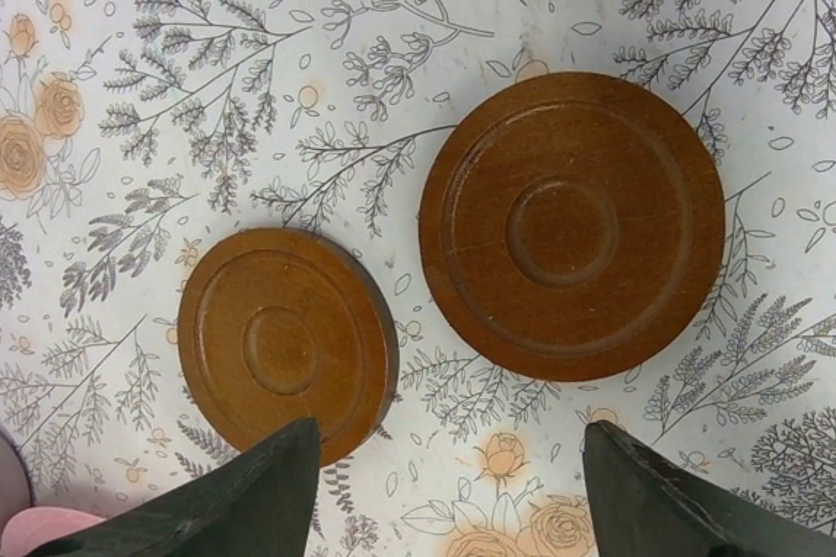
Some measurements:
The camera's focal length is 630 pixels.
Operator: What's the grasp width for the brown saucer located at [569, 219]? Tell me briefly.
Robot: roughly 10.8 cm
